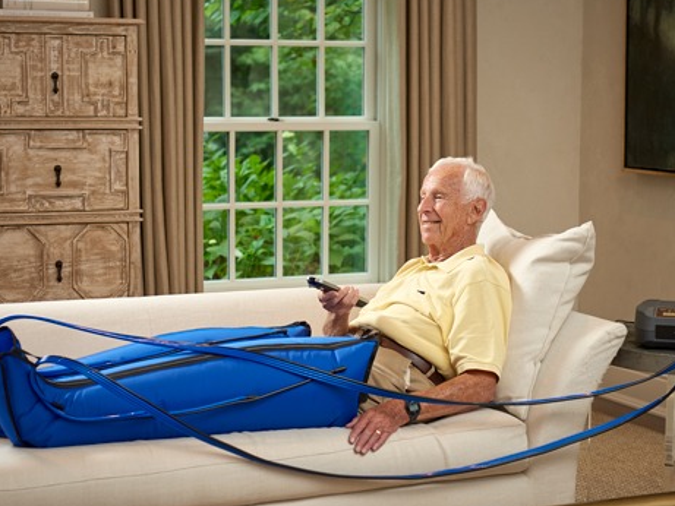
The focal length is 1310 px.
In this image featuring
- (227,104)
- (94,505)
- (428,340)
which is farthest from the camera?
(227,104)

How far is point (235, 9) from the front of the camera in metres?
5.82

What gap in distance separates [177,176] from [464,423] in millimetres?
2396

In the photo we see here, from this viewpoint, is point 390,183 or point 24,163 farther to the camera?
point 390,183

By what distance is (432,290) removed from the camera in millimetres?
3681

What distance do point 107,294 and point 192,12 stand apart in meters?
1.28

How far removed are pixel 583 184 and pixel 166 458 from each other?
12.1ft

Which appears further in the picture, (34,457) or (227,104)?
(227,104)

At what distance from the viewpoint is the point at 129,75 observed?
16.4 feet

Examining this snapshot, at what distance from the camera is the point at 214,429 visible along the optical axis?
10.8 feet

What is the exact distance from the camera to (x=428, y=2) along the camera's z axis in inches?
232

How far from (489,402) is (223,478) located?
0.75 meters

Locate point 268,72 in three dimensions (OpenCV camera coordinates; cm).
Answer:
(-31, -82, 593)

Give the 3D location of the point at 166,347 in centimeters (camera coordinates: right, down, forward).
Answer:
(-42, 23, 326)

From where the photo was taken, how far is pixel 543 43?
6.26 meters

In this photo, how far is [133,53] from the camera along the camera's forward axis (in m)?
5.02

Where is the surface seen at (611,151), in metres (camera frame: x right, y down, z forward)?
(1.28, -0.48, 6.14)

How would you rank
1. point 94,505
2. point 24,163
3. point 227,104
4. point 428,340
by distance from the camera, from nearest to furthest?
1. point 94,505
2. point 428,340
3. point 24,163
4. point 227,104

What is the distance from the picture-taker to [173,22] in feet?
17.9

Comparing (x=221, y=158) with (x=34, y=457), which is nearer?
(x=34, y=457)

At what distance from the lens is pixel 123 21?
4.99 m

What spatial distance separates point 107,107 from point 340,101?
4.60ft

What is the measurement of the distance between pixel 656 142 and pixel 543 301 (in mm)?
2371
